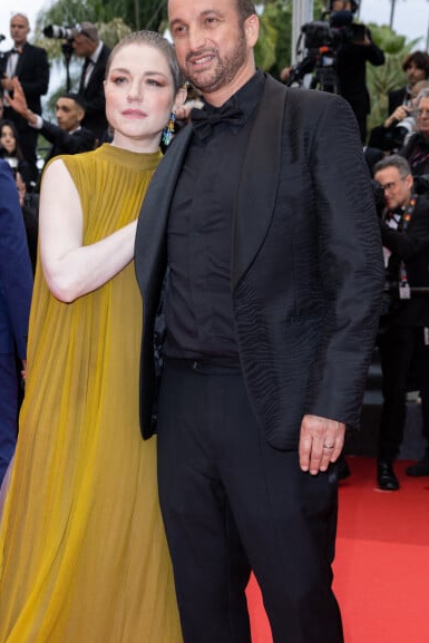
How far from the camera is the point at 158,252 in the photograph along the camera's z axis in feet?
7.69

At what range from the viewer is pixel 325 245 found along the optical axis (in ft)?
7.24

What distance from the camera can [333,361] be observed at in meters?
2.18

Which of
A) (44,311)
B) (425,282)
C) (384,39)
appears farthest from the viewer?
(384,39)

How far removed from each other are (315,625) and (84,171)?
3.80ft

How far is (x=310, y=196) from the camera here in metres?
2.23

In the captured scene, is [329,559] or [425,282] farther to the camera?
[425,282]

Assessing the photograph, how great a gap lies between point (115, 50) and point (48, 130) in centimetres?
456

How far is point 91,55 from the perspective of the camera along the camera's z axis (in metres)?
8.28

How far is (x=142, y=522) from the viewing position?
2.51 meters

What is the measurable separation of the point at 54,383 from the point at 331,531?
74 centimetres

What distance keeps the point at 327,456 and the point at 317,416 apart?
9cm

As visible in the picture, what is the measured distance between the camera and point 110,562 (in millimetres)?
2483

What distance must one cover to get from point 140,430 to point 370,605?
5.87ft

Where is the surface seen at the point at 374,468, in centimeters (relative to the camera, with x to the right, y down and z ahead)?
(95, 87, 642)

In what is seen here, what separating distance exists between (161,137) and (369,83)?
81.7 feet

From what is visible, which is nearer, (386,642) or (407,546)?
(386,642)

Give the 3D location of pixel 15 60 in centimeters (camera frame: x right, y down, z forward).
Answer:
(-164, -213, 899)

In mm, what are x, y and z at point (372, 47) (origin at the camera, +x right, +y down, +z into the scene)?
(1045, -1810, 7324)

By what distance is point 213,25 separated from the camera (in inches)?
90.3

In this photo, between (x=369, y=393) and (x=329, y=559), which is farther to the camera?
(x=369, y=393)

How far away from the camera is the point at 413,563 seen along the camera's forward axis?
4.49m

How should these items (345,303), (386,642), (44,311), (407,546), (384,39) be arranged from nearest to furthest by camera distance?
(345,303) < (44,311) < (386,642) < (407,546) < (384,39)
